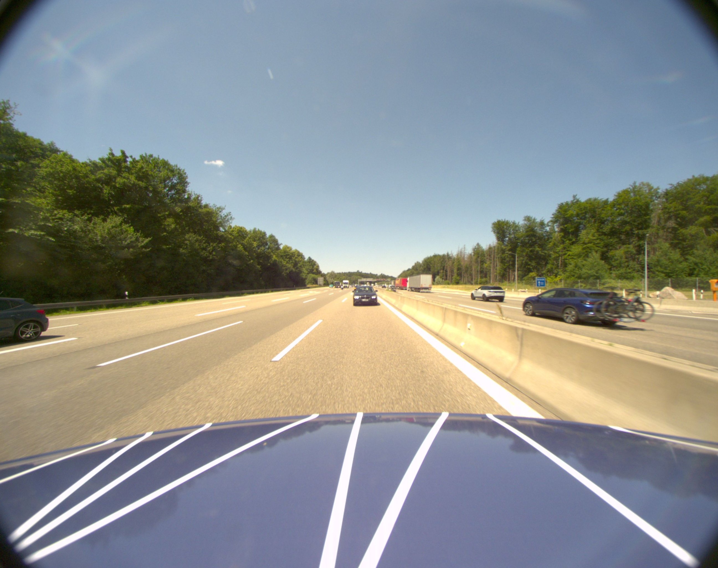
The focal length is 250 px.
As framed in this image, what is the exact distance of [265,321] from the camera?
12.2 meters

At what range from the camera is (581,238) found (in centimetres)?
6307

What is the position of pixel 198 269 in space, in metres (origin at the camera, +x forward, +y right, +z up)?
(37.09, -23.78, 2.50)

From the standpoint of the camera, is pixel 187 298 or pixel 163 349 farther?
pixel 187 298

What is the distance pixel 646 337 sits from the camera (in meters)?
8.85

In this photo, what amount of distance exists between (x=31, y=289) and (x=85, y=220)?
24.5 feet

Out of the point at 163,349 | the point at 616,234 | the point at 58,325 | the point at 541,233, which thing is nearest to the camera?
the point at 163,349

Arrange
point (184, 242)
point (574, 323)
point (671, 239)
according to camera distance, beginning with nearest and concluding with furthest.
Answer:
point (574, 323) → point (184, 242) → point (671, 239)

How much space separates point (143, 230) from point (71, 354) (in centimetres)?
2765

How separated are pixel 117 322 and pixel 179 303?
14834 millimetres

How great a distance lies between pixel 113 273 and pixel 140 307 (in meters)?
7.29

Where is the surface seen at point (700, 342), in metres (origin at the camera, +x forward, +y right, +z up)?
(8.35, 11.27, -1.85)

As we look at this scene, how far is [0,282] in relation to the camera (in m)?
17.4

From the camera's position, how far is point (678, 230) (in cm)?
4578

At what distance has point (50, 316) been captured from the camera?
8438 millimetres

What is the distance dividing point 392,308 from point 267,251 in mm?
53676

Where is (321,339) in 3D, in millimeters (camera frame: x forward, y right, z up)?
(7857, -1214, -1620)

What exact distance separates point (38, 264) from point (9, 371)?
23.0 m

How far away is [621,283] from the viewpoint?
49.1m

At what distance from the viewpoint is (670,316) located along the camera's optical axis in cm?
784

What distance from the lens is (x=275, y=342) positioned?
7.48 m

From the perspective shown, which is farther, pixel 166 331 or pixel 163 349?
pixel 166 331

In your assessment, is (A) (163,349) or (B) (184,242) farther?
(B) (184,242)
